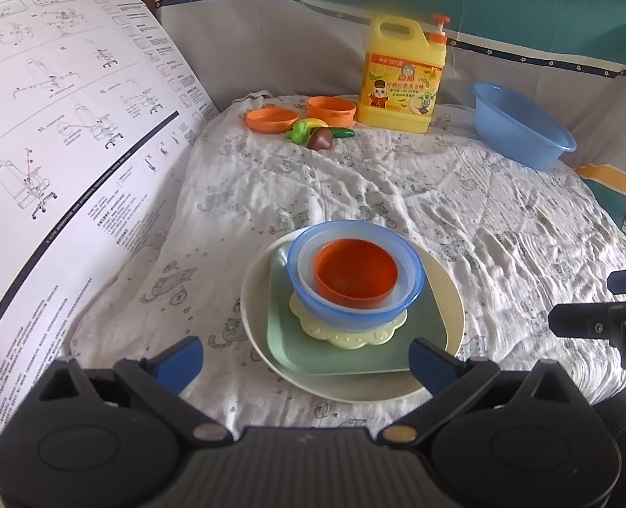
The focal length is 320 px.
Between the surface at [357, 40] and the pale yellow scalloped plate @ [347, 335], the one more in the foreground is the pale yellow scalloped plate @ [347, 335].
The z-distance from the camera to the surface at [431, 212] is 392 mm.
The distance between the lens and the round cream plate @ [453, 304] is 261 mm.
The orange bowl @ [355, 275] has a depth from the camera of 261 mm.
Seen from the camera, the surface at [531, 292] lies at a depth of 310 mm.
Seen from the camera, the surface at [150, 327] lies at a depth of 251 mm.
